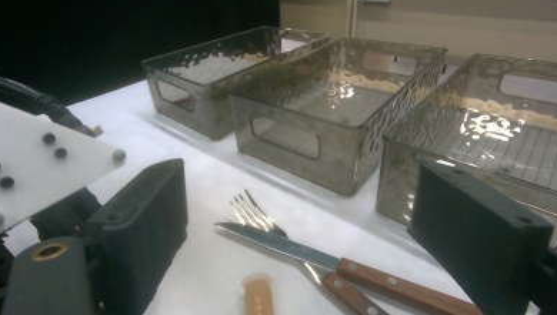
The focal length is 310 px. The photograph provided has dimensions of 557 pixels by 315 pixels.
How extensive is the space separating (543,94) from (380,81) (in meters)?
0.198

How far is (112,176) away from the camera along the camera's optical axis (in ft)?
1.116

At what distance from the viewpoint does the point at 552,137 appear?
1.182ft

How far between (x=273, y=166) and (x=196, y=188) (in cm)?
8.4

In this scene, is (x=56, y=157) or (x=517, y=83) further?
(x=517, y=83)

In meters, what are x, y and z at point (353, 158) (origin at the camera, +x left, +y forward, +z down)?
(-0.064, 0.267, 0.001)

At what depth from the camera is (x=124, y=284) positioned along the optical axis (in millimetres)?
65

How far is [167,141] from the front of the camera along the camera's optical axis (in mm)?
397

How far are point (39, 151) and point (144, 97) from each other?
16.73 inches

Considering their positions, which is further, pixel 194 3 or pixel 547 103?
pixel 194 3

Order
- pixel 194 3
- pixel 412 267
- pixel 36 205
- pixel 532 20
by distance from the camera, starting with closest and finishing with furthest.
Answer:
1. pixel 36 205
2. pixel 412 267
3. pixel 194 3
4. pixel 532 20

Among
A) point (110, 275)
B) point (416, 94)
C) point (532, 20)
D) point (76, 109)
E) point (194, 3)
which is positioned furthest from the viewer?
point (532, 20)

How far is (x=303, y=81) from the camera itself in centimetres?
44.0

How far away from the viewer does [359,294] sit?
0.202 metres

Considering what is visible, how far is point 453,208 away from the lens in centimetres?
8.3

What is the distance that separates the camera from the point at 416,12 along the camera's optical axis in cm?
127.3

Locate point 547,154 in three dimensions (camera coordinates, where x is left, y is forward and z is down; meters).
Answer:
(-0.285, 0.334, -0.003)

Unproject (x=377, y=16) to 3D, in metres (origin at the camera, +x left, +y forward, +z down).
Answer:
(-0.435, 1.363, -0.621)

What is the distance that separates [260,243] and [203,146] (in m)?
0.179

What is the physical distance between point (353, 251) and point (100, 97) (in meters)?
0.497

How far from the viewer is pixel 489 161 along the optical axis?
1.079 feet

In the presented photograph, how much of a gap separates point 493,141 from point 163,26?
77.8cm

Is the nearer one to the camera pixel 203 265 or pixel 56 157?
pixel 56 157
